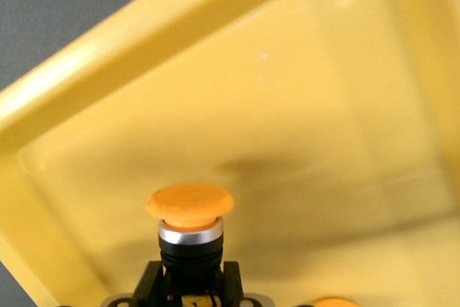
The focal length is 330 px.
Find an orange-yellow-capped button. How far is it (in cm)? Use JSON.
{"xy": [192, 206], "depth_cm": 13.4}
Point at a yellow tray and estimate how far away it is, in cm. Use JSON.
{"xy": [308, 90], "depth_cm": 15.8}
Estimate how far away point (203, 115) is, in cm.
17.0
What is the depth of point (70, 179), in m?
0.20
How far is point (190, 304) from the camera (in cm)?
13.3
